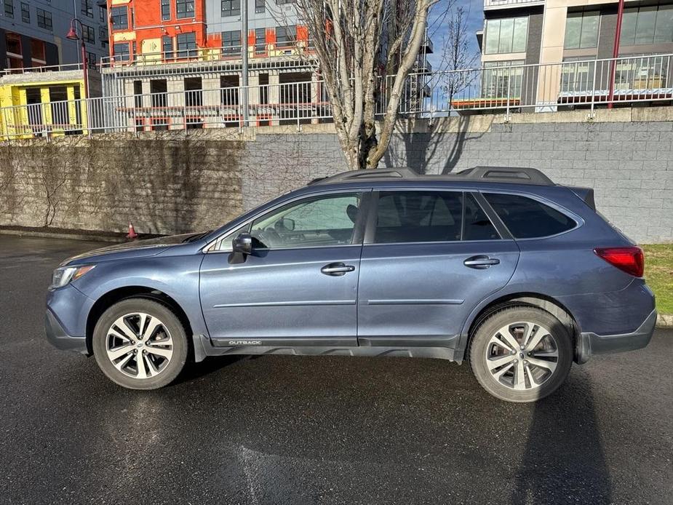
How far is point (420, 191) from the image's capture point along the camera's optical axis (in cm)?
358

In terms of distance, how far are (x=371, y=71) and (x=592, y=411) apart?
230 inches

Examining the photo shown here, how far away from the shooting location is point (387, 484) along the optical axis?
2496 mm

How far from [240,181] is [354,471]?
32.2 ft

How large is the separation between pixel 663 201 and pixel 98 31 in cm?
6661

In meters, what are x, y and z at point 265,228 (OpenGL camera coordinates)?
(-0.57, 0.20, -3.64)

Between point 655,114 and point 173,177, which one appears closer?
point 655,114

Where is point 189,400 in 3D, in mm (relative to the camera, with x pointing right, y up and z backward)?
(-1122, -1130, -3451)

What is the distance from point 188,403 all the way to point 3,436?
1.16 m

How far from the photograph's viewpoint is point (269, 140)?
36.6ft

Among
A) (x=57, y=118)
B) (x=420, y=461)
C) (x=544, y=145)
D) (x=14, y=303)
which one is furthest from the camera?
(x=57, y=118)

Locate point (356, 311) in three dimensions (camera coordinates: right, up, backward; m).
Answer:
(0.15, -0.44, -3.38)

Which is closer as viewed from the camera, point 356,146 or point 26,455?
point 26,455

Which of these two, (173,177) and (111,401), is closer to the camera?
(111,401)

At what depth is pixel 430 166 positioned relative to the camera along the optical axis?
9.99 m

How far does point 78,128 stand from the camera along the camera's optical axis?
45.9ft

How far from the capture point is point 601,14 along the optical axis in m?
27.9

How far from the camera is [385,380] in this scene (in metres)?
3.77

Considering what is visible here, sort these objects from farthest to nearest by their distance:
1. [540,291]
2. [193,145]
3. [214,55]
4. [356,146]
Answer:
1. [214,55]
2. [193,145]
3. [356,146]
4. [540,291]

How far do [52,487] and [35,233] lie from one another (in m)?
13.3

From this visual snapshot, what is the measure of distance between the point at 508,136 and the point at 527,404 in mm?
7229

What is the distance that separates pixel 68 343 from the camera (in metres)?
3.61

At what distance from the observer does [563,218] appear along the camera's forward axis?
3.42m
